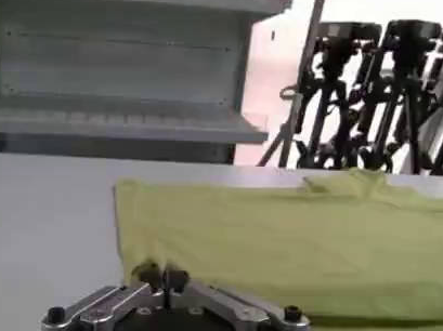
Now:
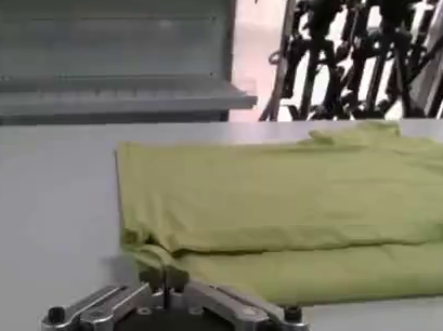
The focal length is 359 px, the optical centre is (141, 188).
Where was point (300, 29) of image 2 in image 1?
[314, 68]
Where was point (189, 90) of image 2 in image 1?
[199, 120]
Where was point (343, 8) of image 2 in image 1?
[358, 51]
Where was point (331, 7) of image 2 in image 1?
[346, 49]
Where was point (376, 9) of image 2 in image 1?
[389, 54]
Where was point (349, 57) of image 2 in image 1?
[361, 100]
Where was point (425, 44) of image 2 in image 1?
[434, 91]
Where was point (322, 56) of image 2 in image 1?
[334, 97]
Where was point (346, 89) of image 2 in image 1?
[356, 129]
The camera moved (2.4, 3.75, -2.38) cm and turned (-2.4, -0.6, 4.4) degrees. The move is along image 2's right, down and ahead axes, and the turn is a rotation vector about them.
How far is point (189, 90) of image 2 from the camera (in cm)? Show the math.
Same point in image 1: (199, 120)
Lens distortion: small
Without the rotation = (199, 120) rotated by (2.4, 0.6, -4.4) degrees = (197, 100)
Shift in y = 100 − 90 = 10 px
Pixels from centre = 100 − 188 = -88 px
Depth = (focal length × move down − pixels from centre × move ahead) ÷ shift = (359 × 3.75 − (-88) × (-2.38)) ÷ 10 = (1346.25 − 209.44) ÷ 10 = 1136.81 ÷ 10 = 113.7 cm
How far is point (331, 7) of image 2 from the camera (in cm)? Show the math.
Same point in image 1: (346, 49)
Lens distortion: small
Without the rotation = (346, 49) rotated by (2.4, 0.6, -4.4) degrees = (343, 15)
Shift in x = 343 − 331 = 12 px
Pixels from centre = 343 − 141 = 202 px
Depth = (focal length × move right − pixels from centre × move ahead) ÷ shift = (359 × 2.4 − 202 × (-2.38)) ÷ 12 = (861.6 − (-480.76)) ÷ 12 = 1342.36 ÷ 12 = 111.9 cm
